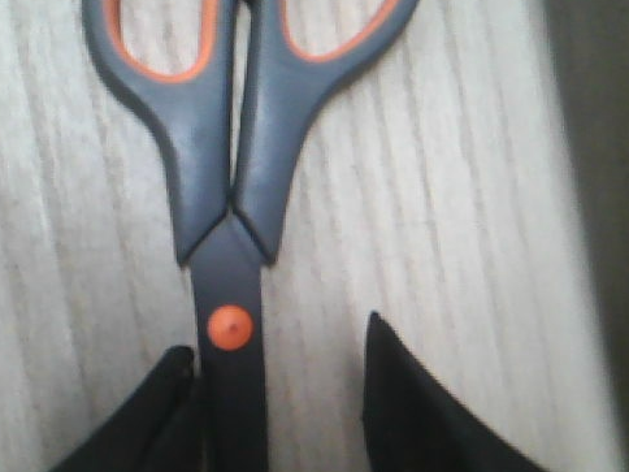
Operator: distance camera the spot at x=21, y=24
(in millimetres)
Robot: Around 136 millimetres.
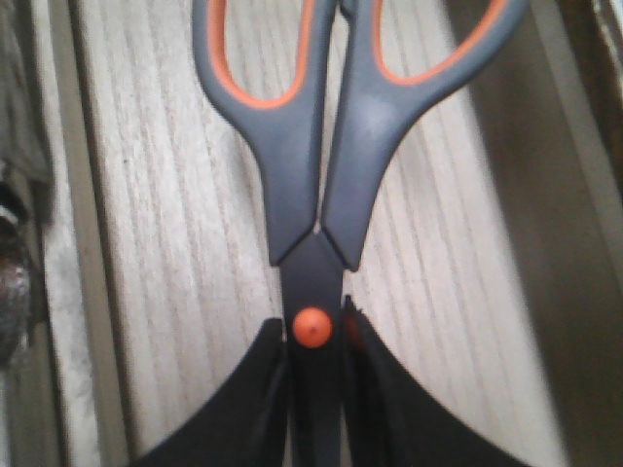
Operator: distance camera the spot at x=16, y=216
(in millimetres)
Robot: Around 115 millimetres.
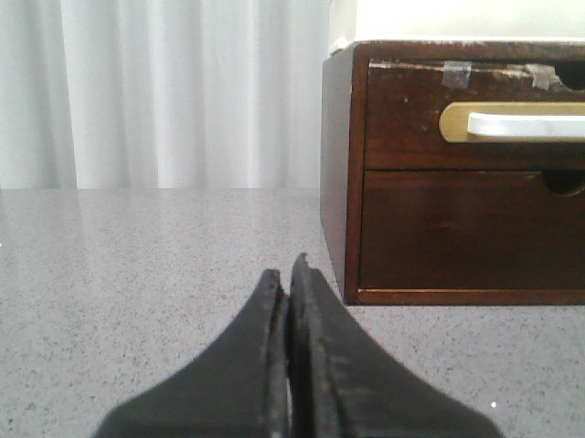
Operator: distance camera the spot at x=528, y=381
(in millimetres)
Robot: Around 282 millimetres.
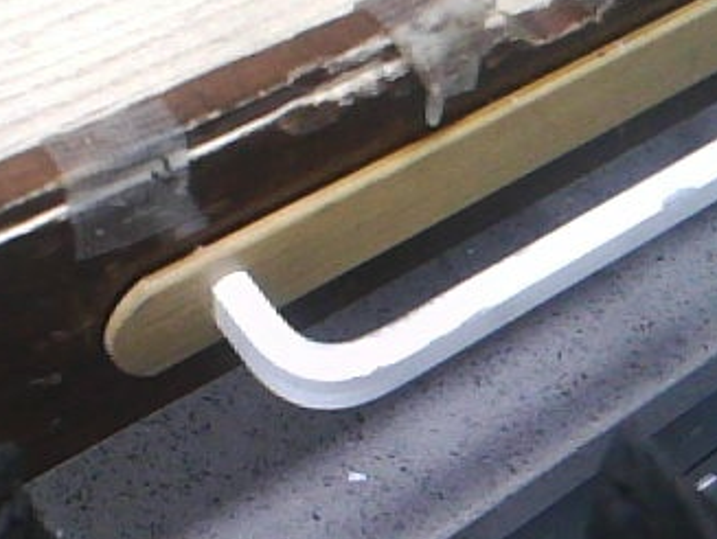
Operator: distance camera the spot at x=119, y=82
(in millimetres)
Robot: Around 256 millimetres.
